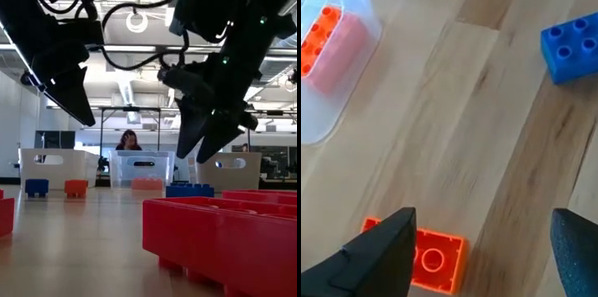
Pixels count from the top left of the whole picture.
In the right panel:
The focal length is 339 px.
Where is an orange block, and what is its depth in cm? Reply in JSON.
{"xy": [431, 259], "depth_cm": 19.5}
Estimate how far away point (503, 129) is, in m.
0.230
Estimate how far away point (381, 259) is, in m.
0.070
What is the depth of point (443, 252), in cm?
19.5
